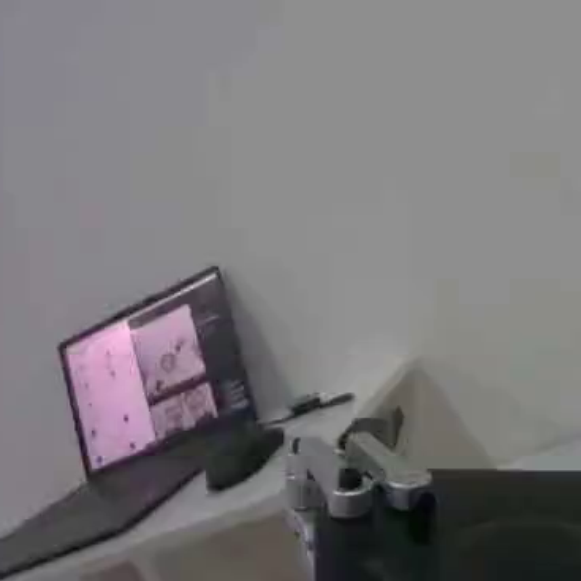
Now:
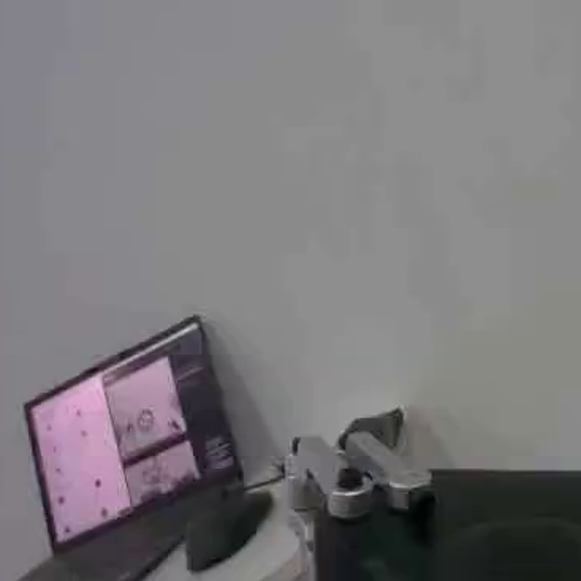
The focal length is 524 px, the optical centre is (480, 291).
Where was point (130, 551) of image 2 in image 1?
[156, 477]
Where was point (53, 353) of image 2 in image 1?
[83, 298]
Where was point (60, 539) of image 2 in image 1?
[94, 467]
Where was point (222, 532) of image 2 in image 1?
[237, 459]
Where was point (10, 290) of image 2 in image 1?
[43, 237]
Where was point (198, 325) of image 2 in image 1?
[217, 275]
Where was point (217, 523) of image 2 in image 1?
[233, 451]
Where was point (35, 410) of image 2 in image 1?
[68, 351]
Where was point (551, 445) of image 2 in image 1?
[546, 399]
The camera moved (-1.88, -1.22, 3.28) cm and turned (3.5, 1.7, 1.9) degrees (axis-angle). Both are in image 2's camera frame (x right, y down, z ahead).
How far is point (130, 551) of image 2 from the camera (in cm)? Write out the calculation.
Match in image 1: (156, 477)
Lens distortion: small
Without the rotation = (156, 477) rotated by (-3.5, -1.7, -1.9) degrees = (133, 529)
Parallax in y = 529 − 551 = -22 px
Pixels from centre = 529 − 291 = 238 px
Depth = (focal length × move down − pixels from centre × move ahead) / parallax = (524 × (-1.22) − 238 × 3.28) / (-22) = (-639.28 − 780.64) / (-22) = -1419.92 / (-22) = 64.5 cm
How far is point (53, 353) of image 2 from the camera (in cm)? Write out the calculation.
Match in image 1: (83, 298)
Lens distortion: small
Without the rotation = (83, 298) rotated by (-3.5, -1.7, -1.9) degrees = (58, 344)
Parallax in y = 344 − 353 = -9 px, too small to triangulate
Depth by eye ≈ 88.0 cm
